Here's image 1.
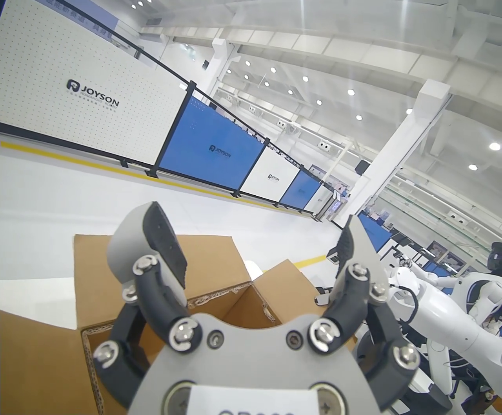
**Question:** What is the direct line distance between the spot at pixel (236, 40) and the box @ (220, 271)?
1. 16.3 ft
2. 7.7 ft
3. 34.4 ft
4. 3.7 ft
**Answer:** 3.

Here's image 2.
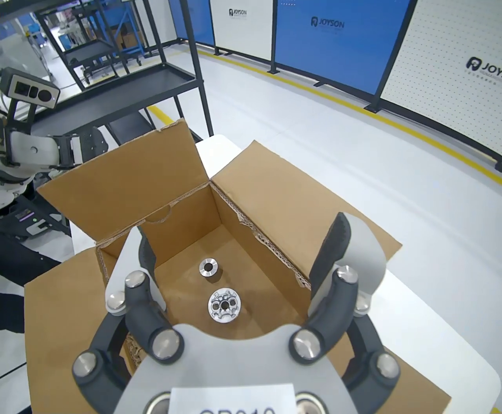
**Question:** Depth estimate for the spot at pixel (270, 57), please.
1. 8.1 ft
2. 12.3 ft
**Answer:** 1.

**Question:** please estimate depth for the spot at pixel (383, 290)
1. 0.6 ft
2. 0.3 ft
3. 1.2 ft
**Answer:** 3.

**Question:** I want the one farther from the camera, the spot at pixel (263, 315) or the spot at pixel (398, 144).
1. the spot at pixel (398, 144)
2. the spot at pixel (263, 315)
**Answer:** 1.

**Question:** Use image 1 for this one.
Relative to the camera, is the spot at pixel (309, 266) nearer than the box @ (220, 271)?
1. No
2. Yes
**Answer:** 1.

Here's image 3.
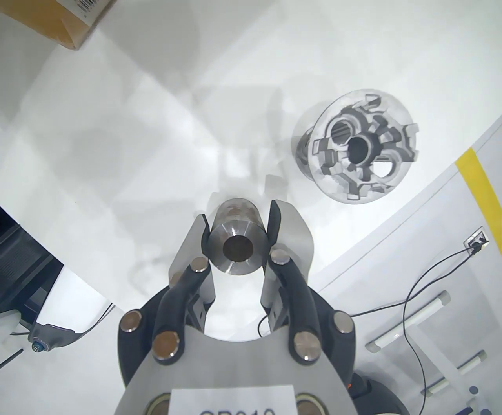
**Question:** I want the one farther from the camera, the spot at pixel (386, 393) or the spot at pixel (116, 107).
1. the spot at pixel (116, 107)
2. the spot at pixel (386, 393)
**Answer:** 2.

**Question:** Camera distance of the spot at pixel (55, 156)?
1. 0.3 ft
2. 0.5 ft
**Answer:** 2.

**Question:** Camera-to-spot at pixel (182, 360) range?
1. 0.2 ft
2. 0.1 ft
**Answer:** 1.

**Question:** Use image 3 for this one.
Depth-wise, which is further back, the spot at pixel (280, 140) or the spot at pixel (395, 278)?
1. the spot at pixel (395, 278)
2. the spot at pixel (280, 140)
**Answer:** 1.

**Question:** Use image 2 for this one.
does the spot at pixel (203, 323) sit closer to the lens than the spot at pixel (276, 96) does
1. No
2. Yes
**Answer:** 2.

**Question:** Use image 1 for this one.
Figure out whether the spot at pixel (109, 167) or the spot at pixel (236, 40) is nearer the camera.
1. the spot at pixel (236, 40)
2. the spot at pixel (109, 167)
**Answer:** 2.

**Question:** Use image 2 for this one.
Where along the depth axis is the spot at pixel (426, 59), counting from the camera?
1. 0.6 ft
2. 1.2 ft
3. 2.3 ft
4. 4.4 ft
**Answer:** 4.

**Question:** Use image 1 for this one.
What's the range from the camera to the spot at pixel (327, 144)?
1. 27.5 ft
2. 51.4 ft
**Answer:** 1.

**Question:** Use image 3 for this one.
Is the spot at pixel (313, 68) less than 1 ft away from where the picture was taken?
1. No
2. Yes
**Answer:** 2.

